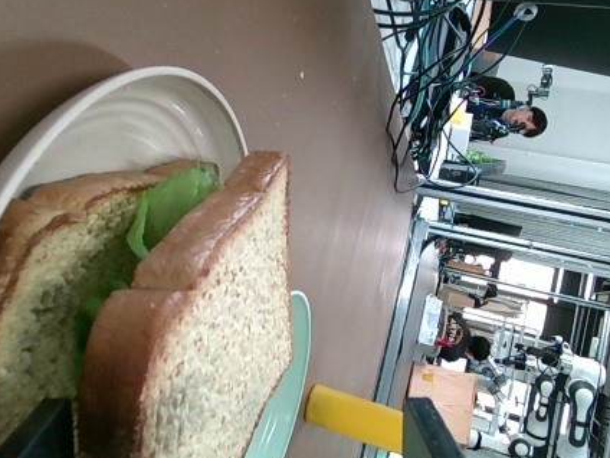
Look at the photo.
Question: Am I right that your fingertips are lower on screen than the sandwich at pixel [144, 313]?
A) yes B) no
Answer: A

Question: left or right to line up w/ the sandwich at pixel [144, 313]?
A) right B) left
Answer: B

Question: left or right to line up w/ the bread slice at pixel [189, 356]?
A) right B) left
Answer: B

